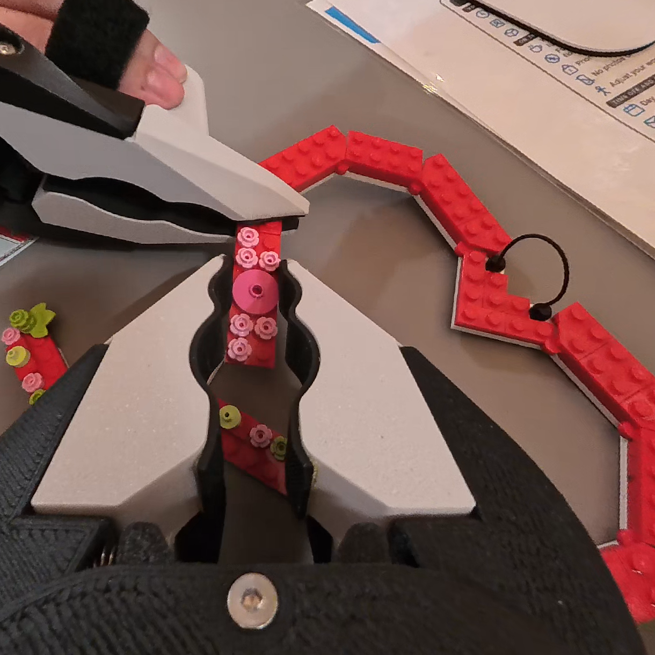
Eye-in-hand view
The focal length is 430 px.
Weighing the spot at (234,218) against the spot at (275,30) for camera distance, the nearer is the spot at (234,218).
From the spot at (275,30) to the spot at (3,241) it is 190 millimeters.
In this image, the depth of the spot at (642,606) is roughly 133 millimeters.
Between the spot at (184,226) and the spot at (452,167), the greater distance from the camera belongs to the spot at (452,167).
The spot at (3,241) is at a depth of 179 millimeters.
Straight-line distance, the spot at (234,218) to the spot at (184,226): 22 millimeters.
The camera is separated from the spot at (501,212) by 194 millimeters.
